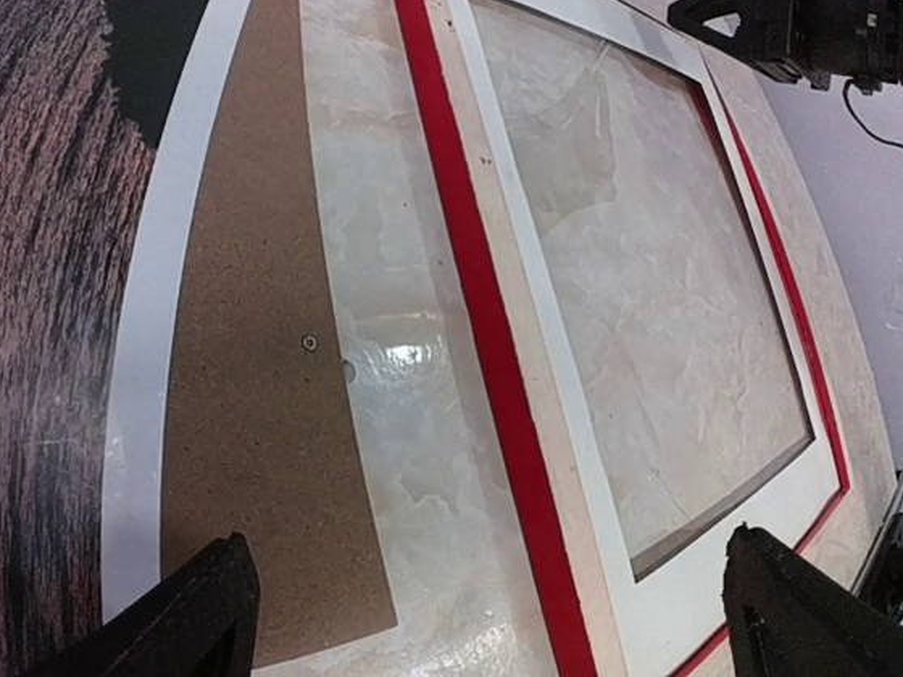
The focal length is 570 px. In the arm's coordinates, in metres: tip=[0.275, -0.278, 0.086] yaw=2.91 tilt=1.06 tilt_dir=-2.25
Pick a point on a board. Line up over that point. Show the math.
Board: pixel (253, 387)
Spot straight below the gripper: (330, 561)
Error right in the image ≈ -0.027 m
Error up in the image ≈ 0.048 m
Image right, in the arm's axes = (cos(yaw), sin(yaw)) = (cos(2.91), sin(2.91)) = (-0.973, 0.230)
Image up, in the arm's axes = (-sin(yaw), cos(yaw)) = (-0.230, -0.973)
Move = error right * image right + error up * image up = -0.027 * (-0.973, 0.230) + 0.048 * (-0.230, -0.973) = (0.015, -0.053) m
Target = tip + move = (0.275, -0.278) + (0.015, -0.053) = (0.290, -0.331) m
Distance to move = sqrt(0.015^2 + (-0.053)^2) = 0.055 m
Lined up before moving (within 0.02 m)? 0.055 >= 0.02, so no
